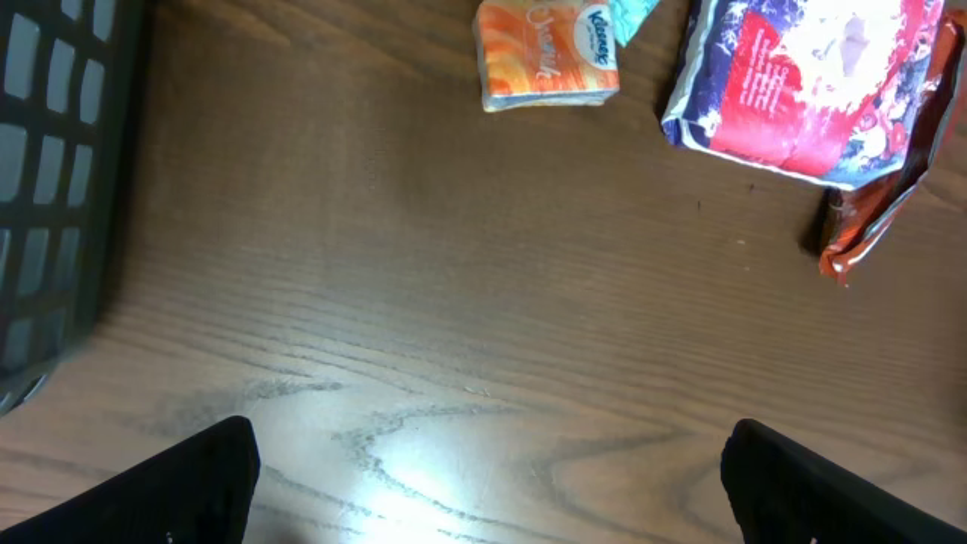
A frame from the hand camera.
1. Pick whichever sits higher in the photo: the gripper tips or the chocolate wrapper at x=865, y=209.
In the photo, the chocolate wrapper at x=865, y=209 appears higher than the gripper tips.
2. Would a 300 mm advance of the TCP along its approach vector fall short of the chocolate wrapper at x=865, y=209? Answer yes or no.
No.
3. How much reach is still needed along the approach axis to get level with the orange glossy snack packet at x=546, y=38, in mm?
About 214 mm, forward only.
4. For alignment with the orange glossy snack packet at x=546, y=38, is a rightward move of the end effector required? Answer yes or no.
Yes.
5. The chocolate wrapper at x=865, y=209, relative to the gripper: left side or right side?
I'd say right.
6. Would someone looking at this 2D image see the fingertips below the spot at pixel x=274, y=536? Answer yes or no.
No.
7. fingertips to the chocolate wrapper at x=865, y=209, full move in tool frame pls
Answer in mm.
The gripper should go 225 mm right, 21 mm down and 205 mm forward.
